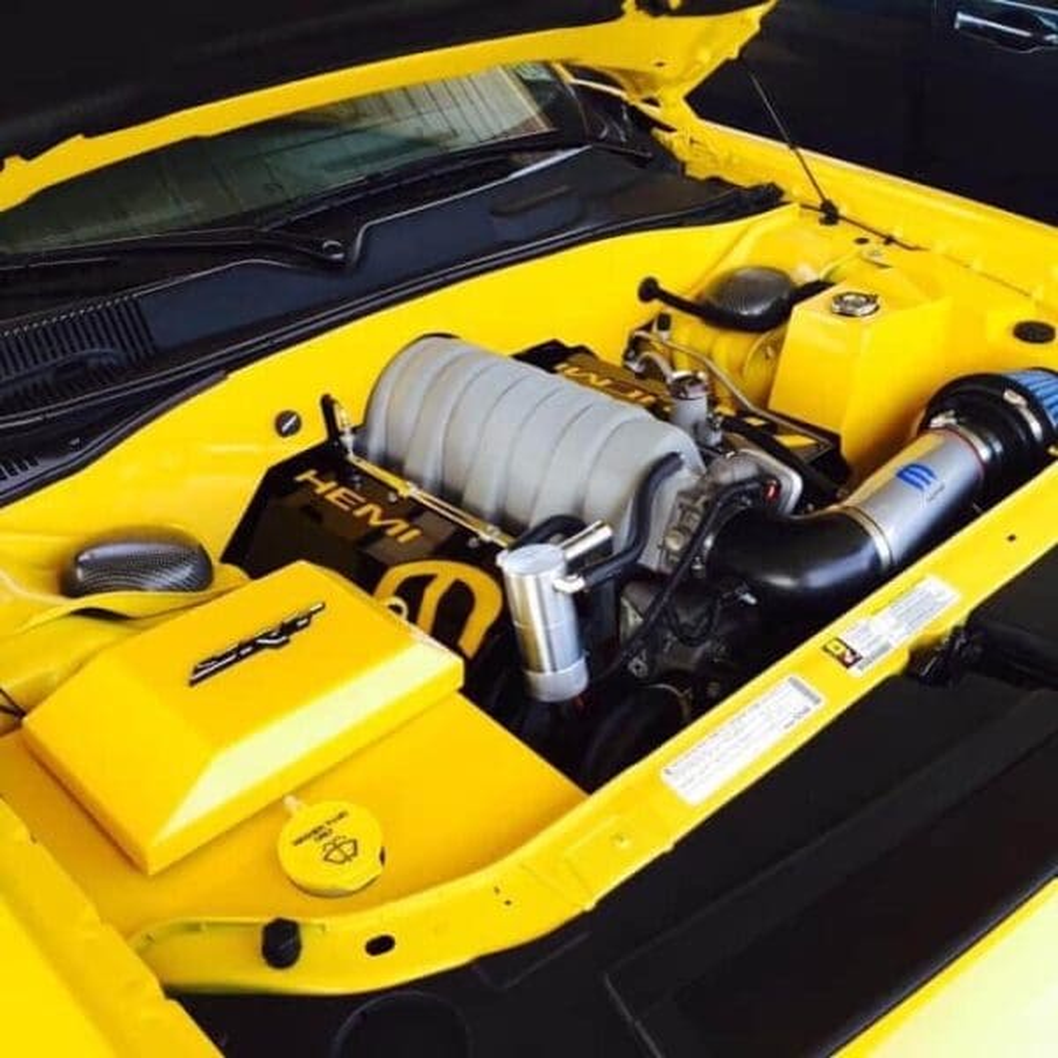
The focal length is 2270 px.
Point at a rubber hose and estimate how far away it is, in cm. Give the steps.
Pixel: (635, 526)
Endpoints: (589, 589), (674, 452)
Size in pixels = sqrt((674 - 589)^2 + (589 - 452)^2) = 161 px
Physical size ≈ 15.3 cm
Depth = focal length * physical size / size in pixels = 2270 * 15.3 / 161 = 215.7 cm
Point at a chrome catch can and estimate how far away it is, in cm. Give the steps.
Pixel: (551, 610)
Endpoints: (547, 700), (552, 543)
Size in pixels = sqrt((552 - 547)^2 + (700 - 543)^2) = 157 px
Physical size ≈ 14.3 cm
Depth = focal length * physical size / size in pixels = 2270 * 14.3 / 157 = 206.8 cm
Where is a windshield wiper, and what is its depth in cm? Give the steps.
Pixel: (439, 168)
Endpoints: (253, 217), (648, 150)
Size in pixels = sqrt((648 - 253)^2 + (217 - 150)^2) = 401 px
Physical size ≈ 47.0 cm
Depth = focal length * physical size / size in pixels = 2270 * 47.0 / 401 = 266.1 cm
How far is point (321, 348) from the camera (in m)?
2.445
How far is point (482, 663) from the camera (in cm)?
215.3
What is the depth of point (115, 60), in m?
2.114
